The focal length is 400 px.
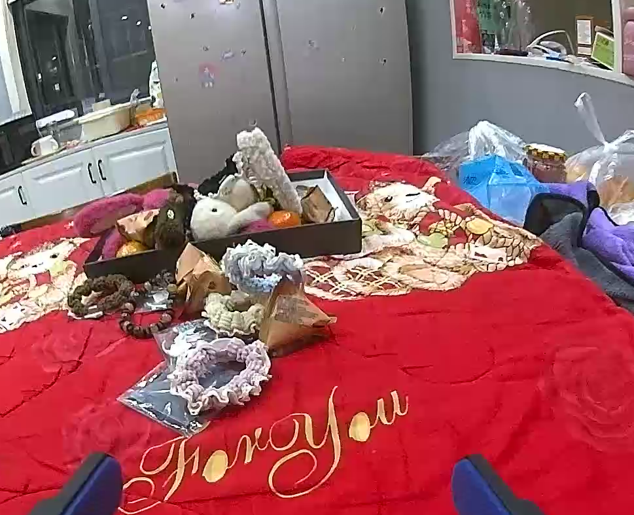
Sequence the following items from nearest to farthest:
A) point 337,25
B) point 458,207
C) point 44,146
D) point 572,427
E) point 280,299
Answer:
point 572,427 → point 280,299 → point 458,207 → point 337,25 → point 44,146

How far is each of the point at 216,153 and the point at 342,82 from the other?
52.4cm

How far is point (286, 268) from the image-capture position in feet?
0.97

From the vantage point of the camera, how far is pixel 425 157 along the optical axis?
848 millimetres

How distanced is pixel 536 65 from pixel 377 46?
684 millimetres

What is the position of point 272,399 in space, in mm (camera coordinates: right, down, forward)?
(-29, 94, 255)

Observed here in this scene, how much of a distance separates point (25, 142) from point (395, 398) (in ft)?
7.60

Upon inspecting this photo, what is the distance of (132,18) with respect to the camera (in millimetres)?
1827

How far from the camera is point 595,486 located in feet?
0.55

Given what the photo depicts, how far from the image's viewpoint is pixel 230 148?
1.43 m

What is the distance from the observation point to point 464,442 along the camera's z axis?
0.21m

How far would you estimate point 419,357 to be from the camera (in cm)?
28.4

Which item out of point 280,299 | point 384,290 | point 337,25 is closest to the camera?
point 280,299

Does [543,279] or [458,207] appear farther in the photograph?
[458,207]

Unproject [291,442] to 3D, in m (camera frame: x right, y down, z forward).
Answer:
(-0.014, 0.110, 0.222)

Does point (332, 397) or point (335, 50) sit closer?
point (332, 397)

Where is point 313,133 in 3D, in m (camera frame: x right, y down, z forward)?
(-0.009, -0.463, 1.443)

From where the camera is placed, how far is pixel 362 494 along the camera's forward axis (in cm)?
18.8

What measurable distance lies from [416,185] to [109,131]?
1.72 m

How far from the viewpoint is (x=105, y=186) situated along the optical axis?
1776 millimetres

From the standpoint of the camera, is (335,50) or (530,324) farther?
(335,50)

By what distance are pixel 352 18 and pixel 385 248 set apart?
1.19 metres

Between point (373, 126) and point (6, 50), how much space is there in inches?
83.98
